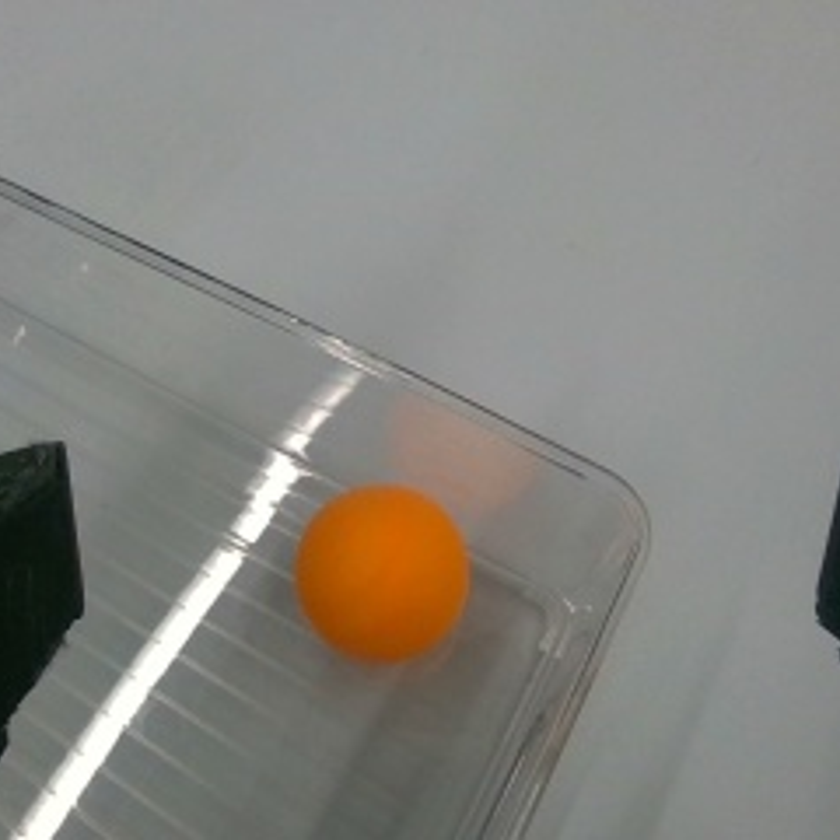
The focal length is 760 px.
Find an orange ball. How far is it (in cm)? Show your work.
Location: (383, 558)
Endpoints: (295, 574), (467, 574)
Size in the image = 467 - 295 = 172 px
Actual size ≈ 3.8 cm
Depth = focal length · actual size / size in the image = 760 · 3.8 / 172 = 16.8 cm
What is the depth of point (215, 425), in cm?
23.2
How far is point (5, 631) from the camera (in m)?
0.072
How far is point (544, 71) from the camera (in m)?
0.287
